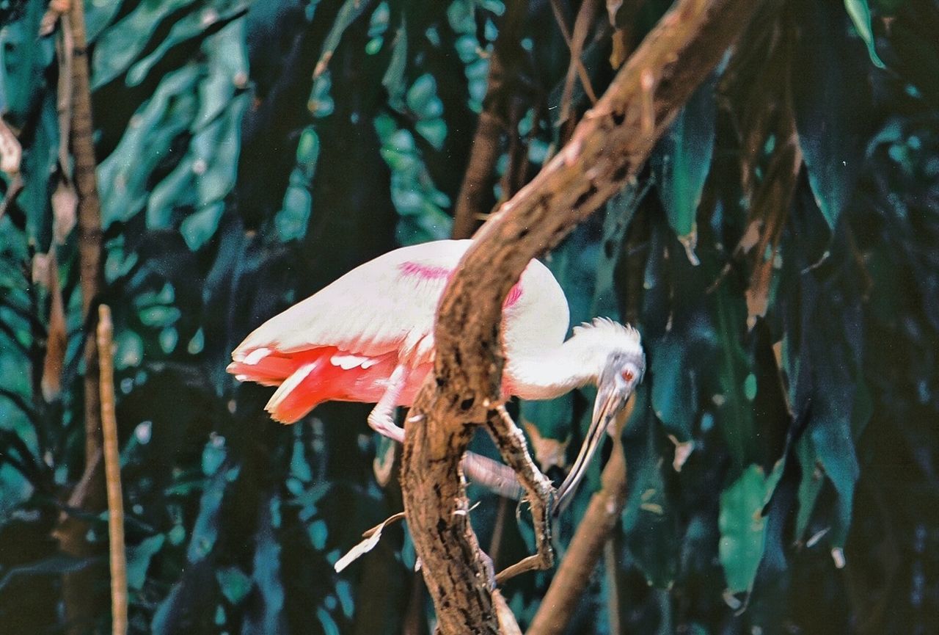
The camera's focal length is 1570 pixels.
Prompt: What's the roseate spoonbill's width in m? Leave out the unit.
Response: 0.26

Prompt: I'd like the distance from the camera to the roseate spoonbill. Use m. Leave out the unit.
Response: 1.97

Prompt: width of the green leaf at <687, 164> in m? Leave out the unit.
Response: 0.08

